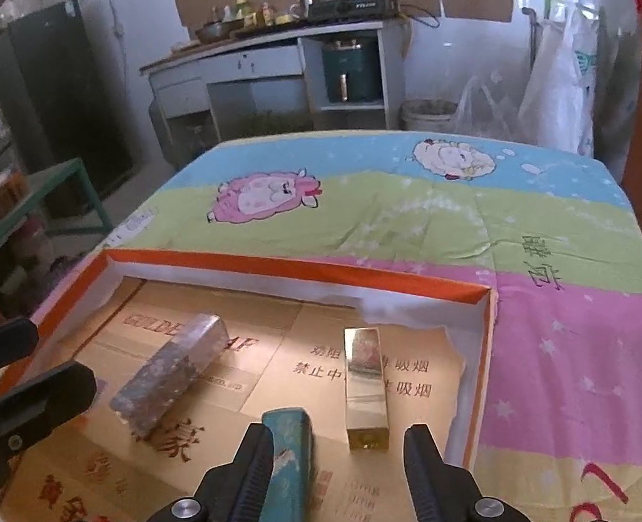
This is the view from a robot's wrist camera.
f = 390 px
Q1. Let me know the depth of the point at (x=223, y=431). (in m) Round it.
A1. 0.17 m.

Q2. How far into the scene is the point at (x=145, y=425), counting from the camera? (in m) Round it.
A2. 0.17 m.

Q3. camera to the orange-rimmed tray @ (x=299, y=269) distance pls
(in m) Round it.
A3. 0.23 m.

